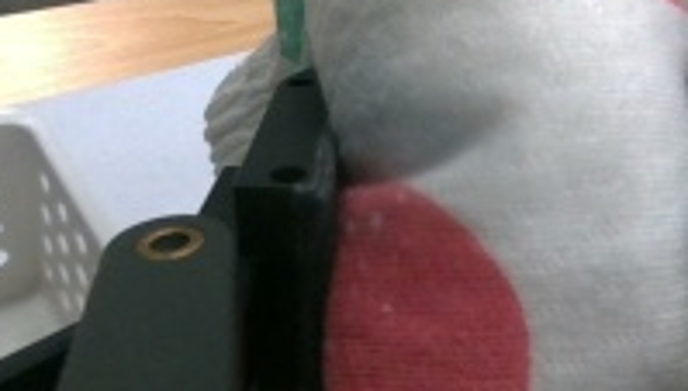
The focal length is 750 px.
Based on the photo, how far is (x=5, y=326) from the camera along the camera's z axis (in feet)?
0.99

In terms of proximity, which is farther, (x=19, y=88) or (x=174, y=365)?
(x=19, y=88)

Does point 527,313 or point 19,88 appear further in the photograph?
point 19,88

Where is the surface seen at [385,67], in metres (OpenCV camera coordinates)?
(0.005, -0.015, 0.086)

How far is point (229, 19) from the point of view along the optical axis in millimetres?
512

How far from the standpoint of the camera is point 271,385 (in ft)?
0.29

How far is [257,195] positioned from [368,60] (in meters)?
0.02

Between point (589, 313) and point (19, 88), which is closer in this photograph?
point (589, 313)

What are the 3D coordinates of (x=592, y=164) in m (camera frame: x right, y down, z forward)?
(0.026, -0.003, 0.077)

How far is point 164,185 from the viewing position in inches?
14.53

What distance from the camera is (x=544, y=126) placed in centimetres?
7.8

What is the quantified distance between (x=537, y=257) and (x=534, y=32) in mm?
24

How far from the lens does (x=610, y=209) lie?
0.08 meters

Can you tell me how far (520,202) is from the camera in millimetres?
77

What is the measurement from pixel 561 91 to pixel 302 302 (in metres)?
0.04

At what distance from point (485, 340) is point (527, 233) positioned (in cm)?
1.2

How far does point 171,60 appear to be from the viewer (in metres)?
0.47

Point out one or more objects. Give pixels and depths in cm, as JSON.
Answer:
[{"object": "rolled white sock", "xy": [520, 181], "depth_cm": 7.7}]
